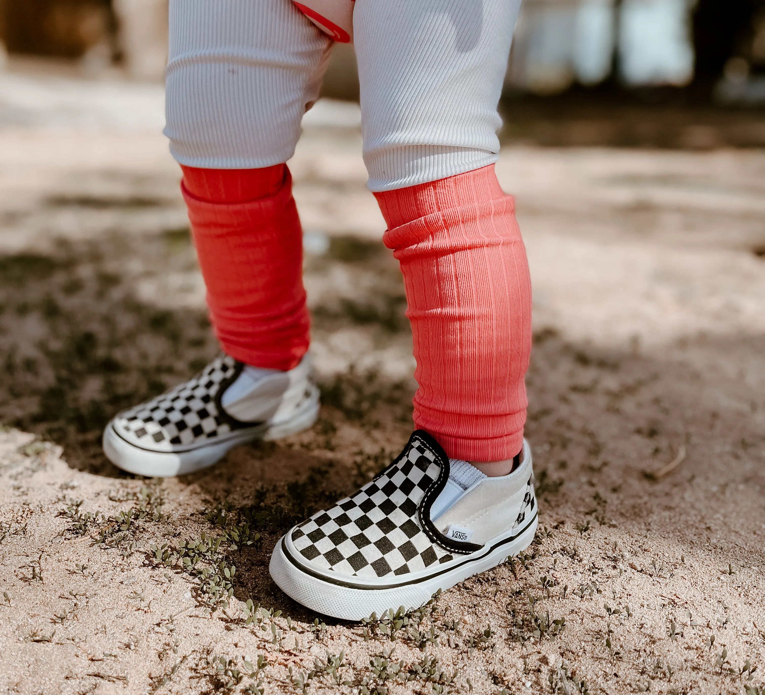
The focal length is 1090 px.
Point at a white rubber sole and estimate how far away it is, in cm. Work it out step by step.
Position in the image: (385, 588)
Edges: (284, 592), (530, 544)
Size in pixels = √((530 - 284)² + (592 - 544)²) = 251 px
Physical size ≈ 12.8 cm
Depth = focal length × physical size / size in pixels = 1090 × 12.8 / 251 = 55.6 cm
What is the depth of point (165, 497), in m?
0.660
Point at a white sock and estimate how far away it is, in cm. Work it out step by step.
Position in the image: (245, 383)
Edges: (221, 403), (277, 369)
Size in pixels = √((277 - 221)² + (403 - 369)²) = 66 px
Physical size ≈ 4.2 cm
Depth = focal length × physical size / size in pixels = 1090 × 4.2 / 66 = 69.4 cm
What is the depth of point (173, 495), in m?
0.662
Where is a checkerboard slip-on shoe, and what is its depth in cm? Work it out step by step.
Position in the image: (408, 533)
Edges: (277, 581), (532, 487)
Size in pixels = √((532 - 277)² + (581 - 487)²) = 272 px
Physical size ≈ 14.2 cm
Depth = focal length × physical size / size in pixels = 1090 × 14.2 / 272 = 56.9 cm
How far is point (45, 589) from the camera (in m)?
0.572
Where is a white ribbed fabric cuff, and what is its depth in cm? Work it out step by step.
Position in the image: (421, 164)
Edges: (369, 172), (497, 155)
Size in pixels = √((497 - 369)² + (172 - 155)²) = 129 px
Physical size ≈ 6.4 cm
Depth = focal length × physical size / size in pixels = 1090 × 6.4 / 129 = 54.1 cm
